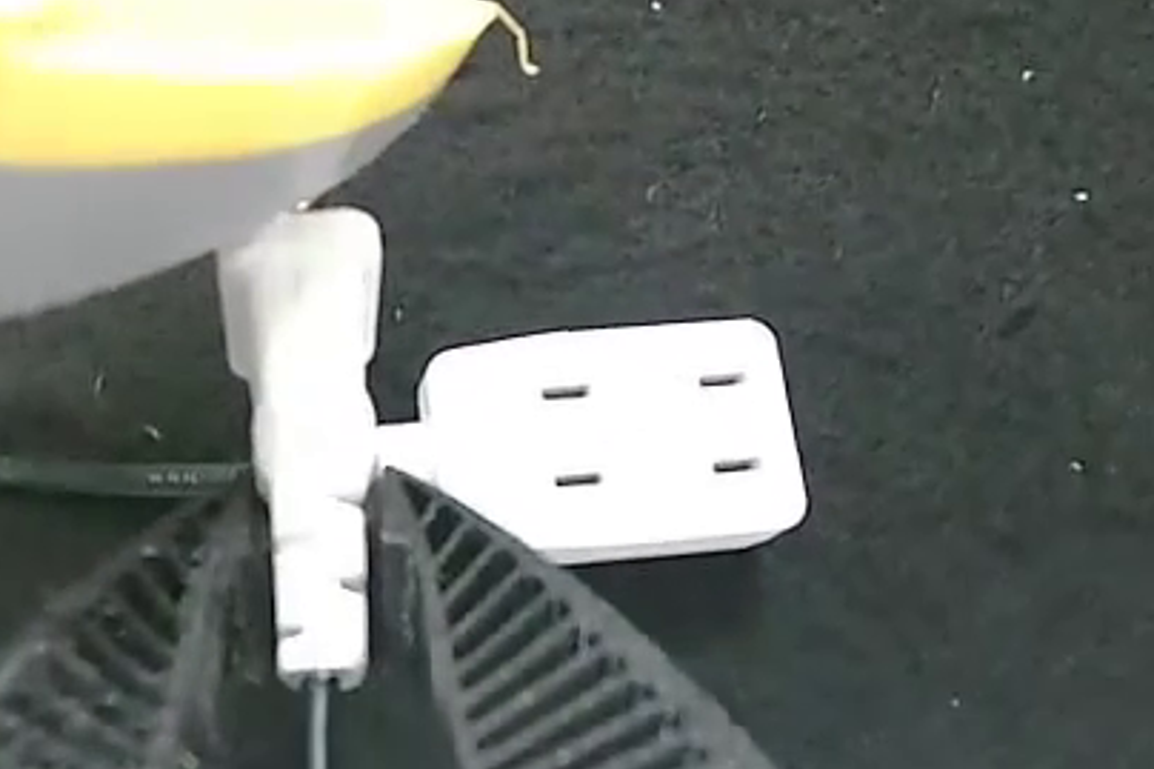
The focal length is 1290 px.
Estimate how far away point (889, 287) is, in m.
0.201
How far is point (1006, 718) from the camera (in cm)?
18.1
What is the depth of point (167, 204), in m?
0.092
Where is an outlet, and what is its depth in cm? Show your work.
Location: (618, 444)
Endpoints: (410, 462), (792, 427)
Size in the image = sqrt((792 - 410)**2 + (462 - 427)**2) = 384 px
Actual size ~ 5.1 cm
Distance = focal length * actual size / size in the image = 1290 * 5.1 / 384 = 17.1 cm
